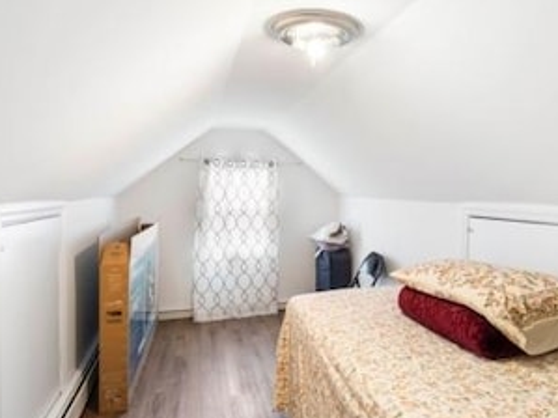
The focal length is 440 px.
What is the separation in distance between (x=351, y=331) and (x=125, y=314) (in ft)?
4.85

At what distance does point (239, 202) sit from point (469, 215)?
259cm

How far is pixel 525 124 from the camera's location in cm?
151

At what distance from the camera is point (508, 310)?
4.78 ft

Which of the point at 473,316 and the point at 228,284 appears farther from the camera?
the point at 228,284

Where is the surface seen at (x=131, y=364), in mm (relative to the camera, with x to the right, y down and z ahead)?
(-899, 985, 2962)

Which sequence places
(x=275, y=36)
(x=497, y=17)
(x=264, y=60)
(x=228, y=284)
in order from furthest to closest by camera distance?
1. (x=228, y=284)
2. (x=264, y=60)
3. (x=275, y=36)
4. (x=497, y=17)

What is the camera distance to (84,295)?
10.2 feet

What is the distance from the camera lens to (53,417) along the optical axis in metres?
2.31

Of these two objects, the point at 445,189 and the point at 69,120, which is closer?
the point at 69,120

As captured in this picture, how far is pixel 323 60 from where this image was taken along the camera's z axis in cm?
215

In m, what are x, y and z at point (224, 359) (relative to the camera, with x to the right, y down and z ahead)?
(-0.38, 1.17, 3.54)

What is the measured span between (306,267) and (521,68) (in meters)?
3.73

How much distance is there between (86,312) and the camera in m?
3.17

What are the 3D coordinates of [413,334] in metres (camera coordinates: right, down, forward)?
(0.56, 0.51, 1.75)

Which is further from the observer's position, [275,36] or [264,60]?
[264,60]

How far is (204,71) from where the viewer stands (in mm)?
2133

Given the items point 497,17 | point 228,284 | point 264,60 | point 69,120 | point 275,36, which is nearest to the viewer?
point 497,17

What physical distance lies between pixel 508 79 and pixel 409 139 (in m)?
0.90

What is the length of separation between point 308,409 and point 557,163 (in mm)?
1447

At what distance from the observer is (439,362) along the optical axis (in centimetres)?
146

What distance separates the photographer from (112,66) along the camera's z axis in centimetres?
143

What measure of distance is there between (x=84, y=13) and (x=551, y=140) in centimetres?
148
